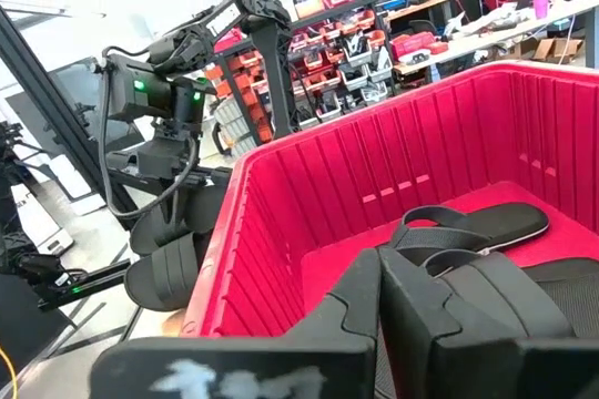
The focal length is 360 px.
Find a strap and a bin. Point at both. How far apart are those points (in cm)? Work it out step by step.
Strap: pixel (417, 242), depth ~ 49.3 cm
Bin: pixel (562, 139), depth ~ 45.3 cm
Gap across the image ~ 22.2 cm
Depth gap = 49.3 - 45.3 = 4.0 cm
Straight-line distance = sqrt(gap across the image**2 + depth gap**2) = sqrt(22.2**2 + 4.0**2) = 22.6 cm
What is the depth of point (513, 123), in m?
0.55
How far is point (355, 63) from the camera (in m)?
2.17
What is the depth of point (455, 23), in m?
2.54
